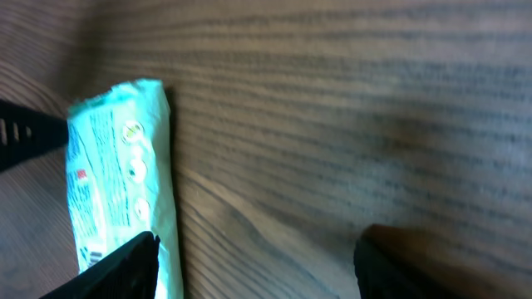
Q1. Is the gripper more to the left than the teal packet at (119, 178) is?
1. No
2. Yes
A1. 1

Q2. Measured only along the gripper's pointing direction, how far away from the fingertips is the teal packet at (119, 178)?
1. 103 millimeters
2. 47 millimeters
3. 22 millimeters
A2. 2

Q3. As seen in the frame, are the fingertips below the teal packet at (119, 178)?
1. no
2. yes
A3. 2

